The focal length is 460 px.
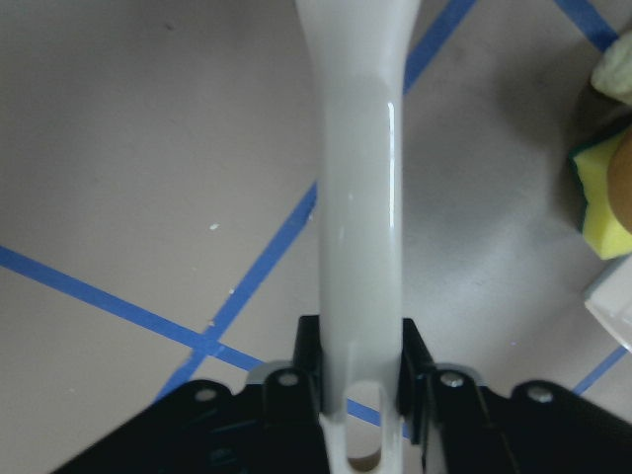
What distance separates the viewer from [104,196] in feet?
0.686

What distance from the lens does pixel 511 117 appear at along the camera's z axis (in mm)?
224

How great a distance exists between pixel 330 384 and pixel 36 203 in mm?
161

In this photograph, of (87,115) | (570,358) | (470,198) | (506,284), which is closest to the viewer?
(87,115)

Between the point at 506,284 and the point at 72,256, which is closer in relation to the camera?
the point at 72,256

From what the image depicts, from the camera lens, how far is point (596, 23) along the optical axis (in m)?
0.212

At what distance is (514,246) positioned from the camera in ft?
0.843

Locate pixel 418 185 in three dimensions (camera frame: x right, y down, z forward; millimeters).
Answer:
(47, -26, 232)

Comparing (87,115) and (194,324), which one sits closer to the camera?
(87,115)

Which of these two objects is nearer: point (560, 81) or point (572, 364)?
point (560, 81)

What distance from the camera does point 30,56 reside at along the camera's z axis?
0.182 meters

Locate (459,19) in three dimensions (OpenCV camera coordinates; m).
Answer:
(0.059, -0.095, 0.202)

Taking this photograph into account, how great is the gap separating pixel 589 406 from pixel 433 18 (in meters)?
0.166

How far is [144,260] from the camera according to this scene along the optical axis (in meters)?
0.225

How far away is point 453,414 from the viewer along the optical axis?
9.5cm

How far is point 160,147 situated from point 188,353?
4.46 inches

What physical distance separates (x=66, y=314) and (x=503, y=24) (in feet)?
0.817

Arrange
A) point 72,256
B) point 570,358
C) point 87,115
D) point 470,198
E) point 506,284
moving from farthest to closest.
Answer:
point 570,358 > point 506,284 > point 470,198 > point 72,256 > point 87,115

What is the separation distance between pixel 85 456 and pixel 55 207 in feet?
0.510

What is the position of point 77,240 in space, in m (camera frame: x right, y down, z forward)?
(-0.115, 0.002, 0.215)

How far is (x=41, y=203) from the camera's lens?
0.206 metres

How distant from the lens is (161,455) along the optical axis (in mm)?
86

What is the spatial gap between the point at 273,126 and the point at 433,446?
6.01 inches
